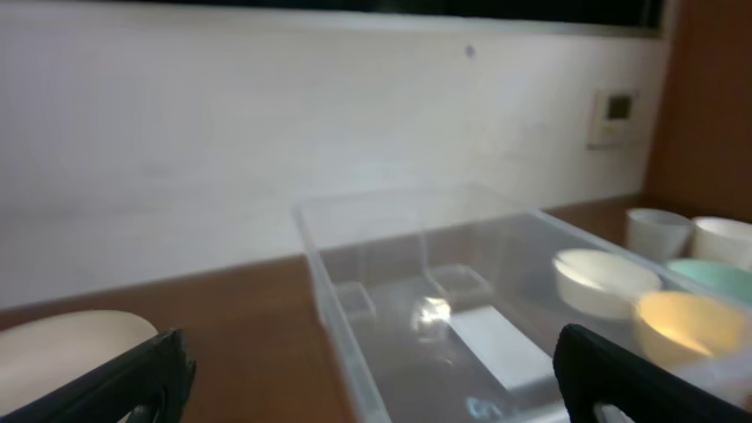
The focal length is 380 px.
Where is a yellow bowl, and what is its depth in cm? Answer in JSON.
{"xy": [690, 329], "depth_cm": 42.8}
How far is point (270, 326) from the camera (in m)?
0.472
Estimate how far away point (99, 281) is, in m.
0.550
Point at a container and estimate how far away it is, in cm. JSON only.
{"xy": [444, 313], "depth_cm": 48.9}
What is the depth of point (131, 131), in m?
0.510
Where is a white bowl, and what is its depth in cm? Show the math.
Position in the image: (604, 282)
Endpoints: (595, 315), (612, 253)
Size in pixels = √((612 - 595)² + (315 - 253)²) = 64 px
Actual size ≈ 7.9 cm
Distance = focal length · actual size / size in pixels = 380 · 7.9 / 64 = 46.9 cm
